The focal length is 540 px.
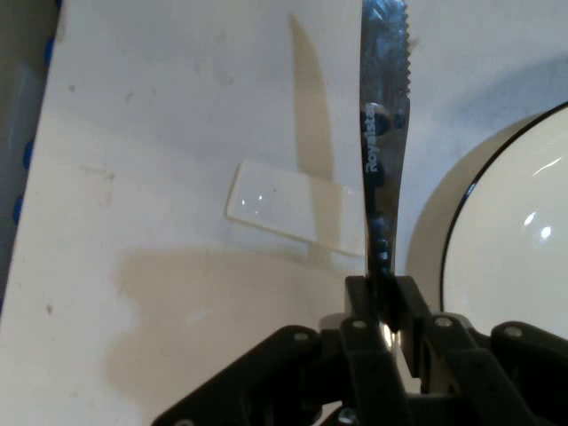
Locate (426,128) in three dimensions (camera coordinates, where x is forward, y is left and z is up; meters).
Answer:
(0.274, -0.072, 0.043)

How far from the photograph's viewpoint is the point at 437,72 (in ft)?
0.901

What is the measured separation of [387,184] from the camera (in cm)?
17.6

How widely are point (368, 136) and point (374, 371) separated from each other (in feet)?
0.284

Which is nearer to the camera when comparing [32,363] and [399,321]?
[399,321]

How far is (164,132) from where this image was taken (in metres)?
0.286

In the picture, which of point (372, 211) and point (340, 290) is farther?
point (340, 290)

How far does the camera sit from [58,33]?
29.1cm

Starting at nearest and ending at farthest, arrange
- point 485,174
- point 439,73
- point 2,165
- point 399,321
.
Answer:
point 399,321, point 485,174, point 439,73, point 2,165

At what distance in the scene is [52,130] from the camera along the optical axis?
0.290 meters

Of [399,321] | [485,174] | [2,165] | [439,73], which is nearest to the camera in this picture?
[399,321]

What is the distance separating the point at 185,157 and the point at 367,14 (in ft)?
0.472

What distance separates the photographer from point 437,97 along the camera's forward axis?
0.900ft

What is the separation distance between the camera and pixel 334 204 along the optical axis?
262 mm

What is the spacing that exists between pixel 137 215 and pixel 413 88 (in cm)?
15.8

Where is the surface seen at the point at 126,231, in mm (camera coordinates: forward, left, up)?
(286, 84, -10)

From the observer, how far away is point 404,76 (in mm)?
171

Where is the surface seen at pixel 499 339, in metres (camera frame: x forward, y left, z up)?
(0.132, -0.052, -0.031)

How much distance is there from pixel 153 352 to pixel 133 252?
5.4 centimetres

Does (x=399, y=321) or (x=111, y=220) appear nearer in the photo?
(x=399, y=321)

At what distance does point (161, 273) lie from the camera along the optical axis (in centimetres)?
28.4

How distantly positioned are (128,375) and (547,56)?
0.269 m

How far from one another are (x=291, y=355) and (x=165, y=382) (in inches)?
7.06
